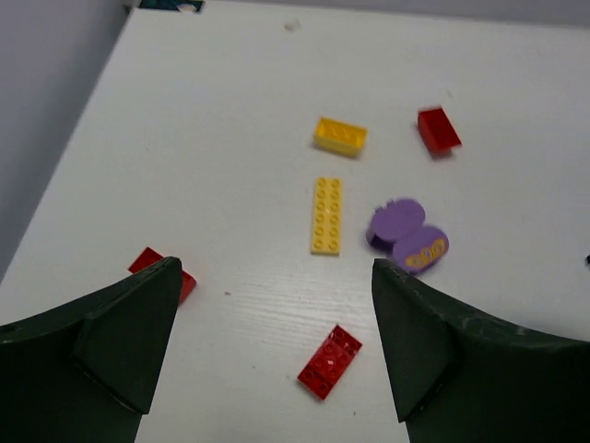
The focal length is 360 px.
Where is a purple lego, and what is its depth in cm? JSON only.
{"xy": [418, 249], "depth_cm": 37.4}
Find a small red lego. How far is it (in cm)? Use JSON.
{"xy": [330, 360], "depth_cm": 34.0}
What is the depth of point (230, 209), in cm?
43.2
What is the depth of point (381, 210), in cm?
39.5
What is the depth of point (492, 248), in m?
0.408
